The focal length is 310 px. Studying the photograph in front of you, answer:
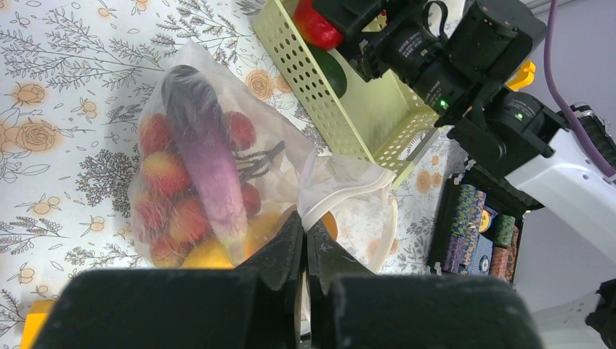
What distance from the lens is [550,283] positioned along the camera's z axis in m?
0.76

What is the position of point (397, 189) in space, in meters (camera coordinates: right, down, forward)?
(0.159, 0.021, 0.562)

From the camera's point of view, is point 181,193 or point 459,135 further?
point 459,135

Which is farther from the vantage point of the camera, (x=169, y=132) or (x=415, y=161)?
(x=415, y=161)

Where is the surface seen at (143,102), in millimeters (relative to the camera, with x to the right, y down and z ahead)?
(-181, -82, 338)

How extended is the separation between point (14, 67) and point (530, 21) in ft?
1.50

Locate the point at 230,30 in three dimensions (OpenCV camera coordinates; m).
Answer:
(-0.099, -0.183, 0.388)

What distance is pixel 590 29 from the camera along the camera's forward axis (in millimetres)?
725

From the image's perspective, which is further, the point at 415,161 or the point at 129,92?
the point at 415,161

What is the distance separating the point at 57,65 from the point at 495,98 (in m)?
0.43

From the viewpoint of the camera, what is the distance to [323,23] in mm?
384

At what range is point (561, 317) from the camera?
0.40 meters

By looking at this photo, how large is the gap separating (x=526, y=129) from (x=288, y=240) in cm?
29.7

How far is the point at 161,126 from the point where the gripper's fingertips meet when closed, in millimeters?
159

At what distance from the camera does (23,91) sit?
0.28m

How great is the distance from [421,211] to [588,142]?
32.0cm

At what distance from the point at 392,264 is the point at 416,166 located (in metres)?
0.19

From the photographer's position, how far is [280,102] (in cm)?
42.8

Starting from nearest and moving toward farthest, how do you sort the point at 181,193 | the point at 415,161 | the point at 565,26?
1. the point at 181,193
2. the point at 415,161
3. the point at 565,26

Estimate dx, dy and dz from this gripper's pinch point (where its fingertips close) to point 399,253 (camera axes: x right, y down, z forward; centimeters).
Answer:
(16.5, 11.9, 41.8)

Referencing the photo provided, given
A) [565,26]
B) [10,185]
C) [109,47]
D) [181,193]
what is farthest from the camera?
[565,26]

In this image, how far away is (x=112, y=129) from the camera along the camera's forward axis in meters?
0.32

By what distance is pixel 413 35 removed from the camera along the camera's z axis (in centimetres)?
33.3

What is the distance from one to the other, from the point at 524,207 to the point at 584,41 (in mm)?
418

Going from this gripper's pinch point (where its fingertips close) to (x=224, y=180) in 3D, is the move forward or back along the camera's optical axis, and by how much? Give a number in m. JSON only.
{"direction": "forward", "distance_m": 0.063}

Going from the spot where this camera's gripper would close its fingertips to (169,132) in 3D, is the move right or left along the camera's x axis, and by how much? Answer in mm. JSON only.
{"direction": "left", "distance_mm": 105}

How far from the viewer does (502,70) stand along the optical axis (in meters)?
0.29
